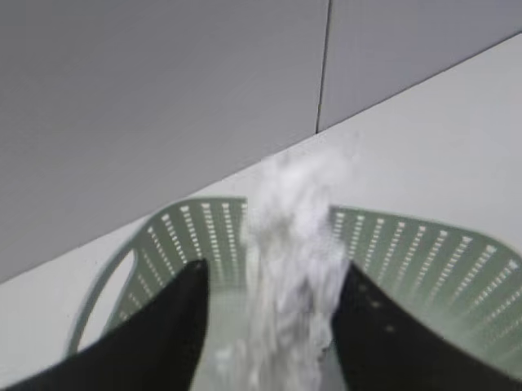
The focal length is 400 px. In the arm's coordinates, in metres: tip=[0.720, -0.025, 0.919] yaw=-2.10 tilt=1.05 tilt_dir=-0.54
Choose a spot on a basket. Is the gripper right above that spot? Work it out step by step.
Basket: pixel (424, 260)
Spot straight below the gripper: below the image
Offset right in the image ≈ 0.090 m
Offset up in the image ≈ 0.063 m
Image right, in the arm's axes = (cos(yaw), sin(yaw)) = (cos(-2.10), sin(-2.10)) = (-0.505, -0.863)
Image up, in the arm's axes = (-sin(yaw), cos(yaw)) = (0.863, -0.505)
Move = offset right · image right + offset up · image up = 0.090 · (-0.505, -0.863) + 0.063 · (0.863, -0.505) = (0.009, -0.109) m
New position = tip + move = (0.720, -0.025) + (0.009, -0.109) = (0.729, -0.134) m
Distance to move = √(0.009² + (-0.109)²) = 0.109 m
Lined up (within 0.02 m)? 0.109 ≥ 0.02, so no
